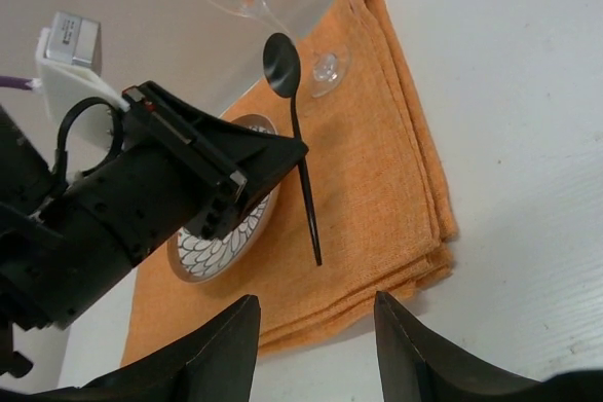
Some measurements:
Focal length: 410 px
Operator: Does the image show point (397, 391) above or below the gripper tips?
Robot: below
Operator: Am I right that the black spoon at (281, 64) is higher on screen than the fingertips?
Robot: yes
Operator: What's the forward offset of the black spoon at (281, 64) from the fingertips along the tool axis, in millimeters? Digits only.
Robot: 251
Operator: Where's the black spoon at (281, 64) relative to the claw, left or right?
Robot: left
